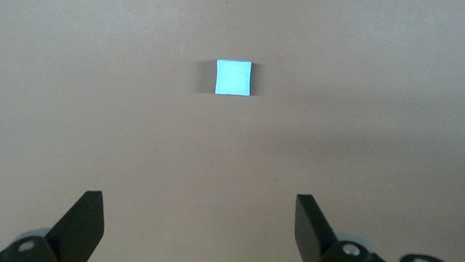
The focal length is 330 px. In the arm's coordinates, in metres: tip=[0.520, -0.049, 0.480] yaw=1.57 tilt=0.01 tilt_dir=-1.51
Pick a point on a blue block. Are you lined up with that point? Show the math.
Blue block: pixel (233, 76)
Spot straight below the gripper: (218, 99)
Gap right in the image: about 0.028 m
Gap up in the image: about 0.047 m
Image right, in the arm's axes = (cos(yaw), sin(yaw)) = (cos(1.57), sin(1.57)) = (0.001, 1.000)
Image up, in the arm's axes = (-sin(yaw), cos(yaw)) = (-1.000, 0.001)
Move = gap right * image right + gap up * image up = 0.028 * (0.001, 1.000) + 0.047 * (-1.000, 0.001) = (-0.047, 0.028) m
Target = tip + move = (0.520, -0.049) + (-0.047, 0.028) = (0.473, -0.021) m
Distance to move = sqrt((-0.047)^2 + 0.028^2) = 0.055 m
Lined up (within 0.02 m)? 0.055 >= 0.02, so no
